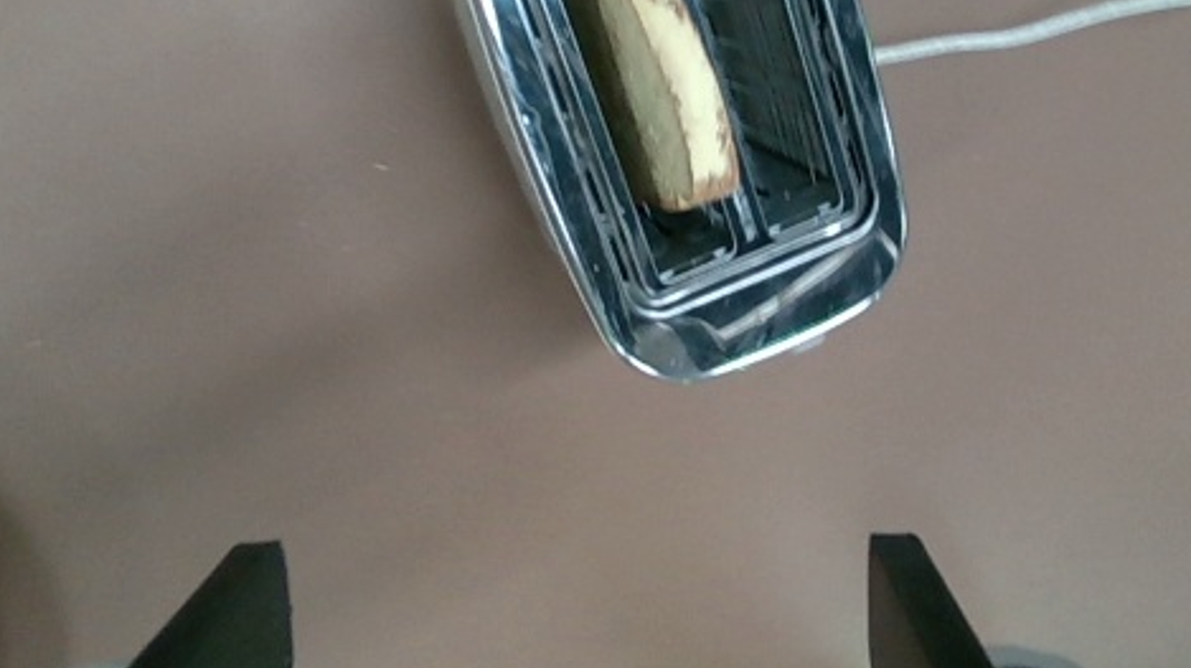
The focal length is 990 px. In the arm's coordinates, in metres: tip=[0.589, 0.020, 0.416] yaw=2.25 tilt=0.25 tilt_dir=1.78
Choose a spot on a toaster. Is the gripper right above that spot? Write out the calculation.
Toaster: at (516, 69)
Where the gripper would land: (457, 142)
Offset right in the picture ≈ 0.017 m
Offset up in the picture ≈ 0.058 m
Picture right, in the arm's axes = (cos(yaw), sin(yaw)) = (cos(2.25), sin(2.25)) = (-0.628, 0.778)
Picture up, in the arm's axes = (-sin(yaw), cos(yaw)) = (-0.778, -0.628)
Move = offset right × picture right + offset up × picture up = 0.017 × (-0.628, 0.778) + 0.058 × (-0.778, -0.628) = (-0.056, -0.023) m
New position = tip + move = (0.589, 0.020) + (-0.056, -0.023) = (0.533, -0.003) m
Length of the move = √((-0.056)² + (-0.023)²) = 0.061 m
Lined up (within 0.02 m)? 0.061 ≥ 0.02, so no
